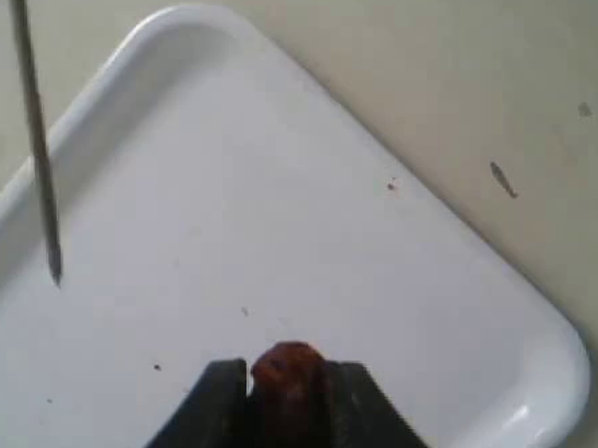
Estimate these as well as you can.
Measured from the camera, the farther of the surface at [195, 429] and the surface at [524, 71] is the surface at [524, 71].
From the surface at [357, 408] to the surface at [524, 71] it is 15.0 cm.
Looking through the camera, the surface at [88, 45] is about 22.7 cm away.
In this photo, of the surface at [357, 408] and the surface at [543, 156], the one closer to the camera is the surface at [357, 408].
